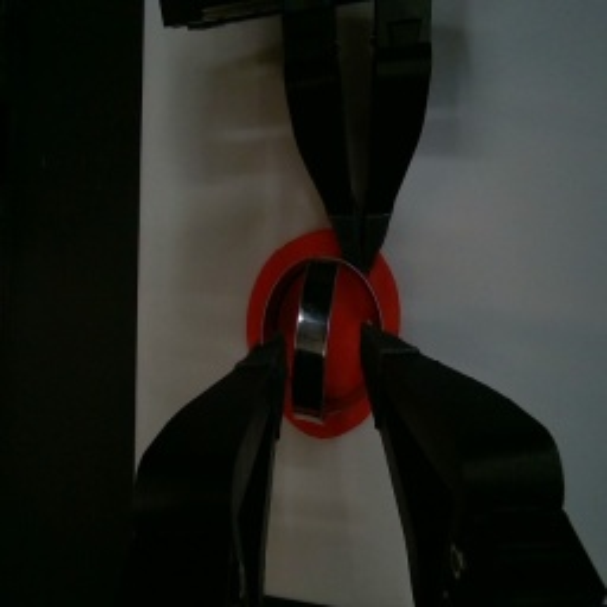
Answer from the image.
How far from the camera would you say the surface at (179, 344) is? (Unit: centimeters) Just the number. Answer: 20.7
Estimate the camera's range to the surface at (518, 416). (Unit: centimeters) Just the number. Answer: 7.8
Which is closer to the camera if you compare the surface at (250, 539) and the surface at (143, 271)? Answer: surface at (250, 539)
